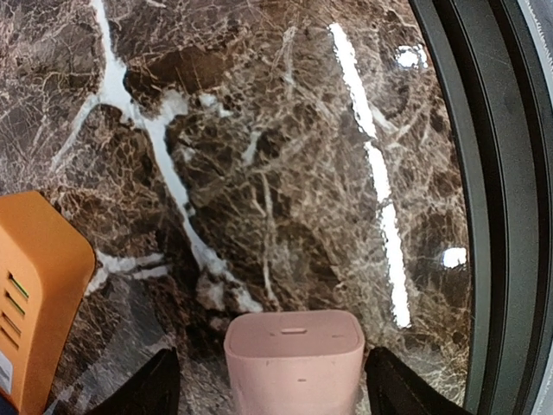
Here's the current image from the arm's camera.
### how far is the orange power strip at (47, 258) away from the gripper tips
85 millimetres

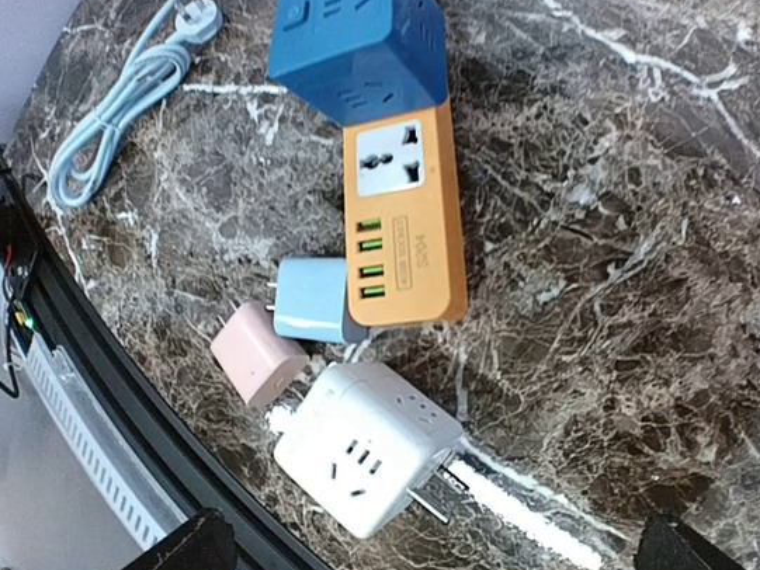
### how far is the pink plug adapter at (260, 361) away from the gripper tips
172 millimetres

